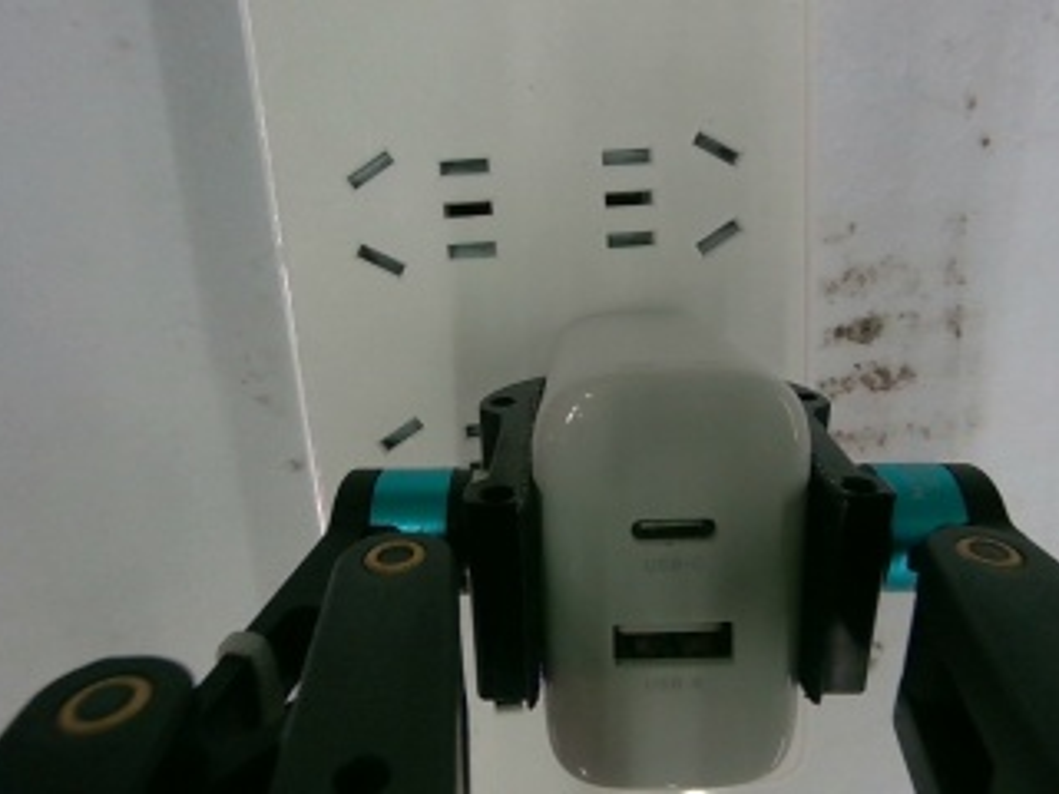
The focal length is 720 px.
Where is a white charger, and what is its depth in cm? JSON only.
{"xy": [673, 438], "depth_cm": 7.6}
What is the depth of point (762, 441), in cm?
7.7
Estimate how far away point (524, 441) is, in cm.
8.5
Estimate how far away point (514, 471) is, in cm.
8.1
